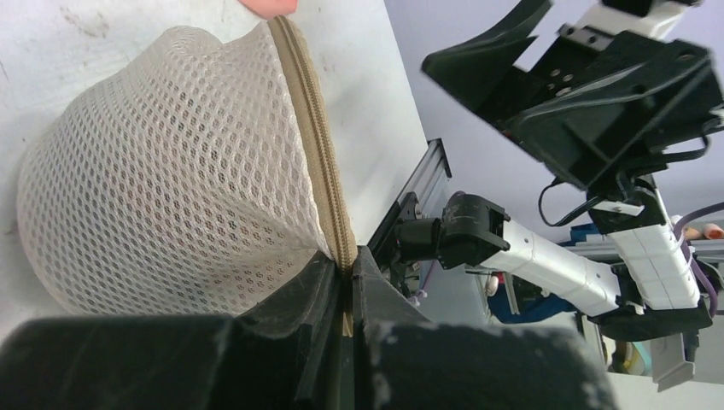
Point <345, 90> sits 0.479 meters from the camera.
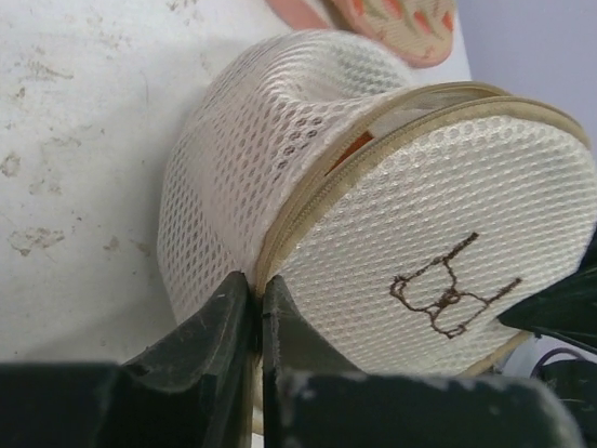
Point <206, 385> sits 0.063 meters from the camera.
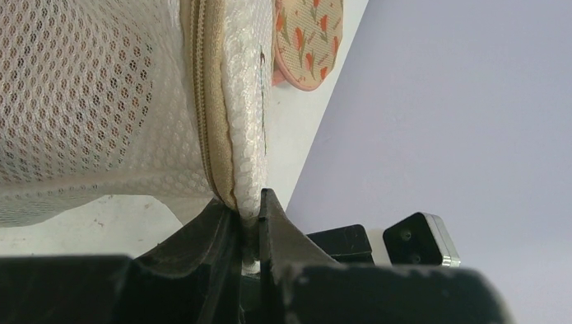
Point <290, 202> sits 0.835 meters from the camera.
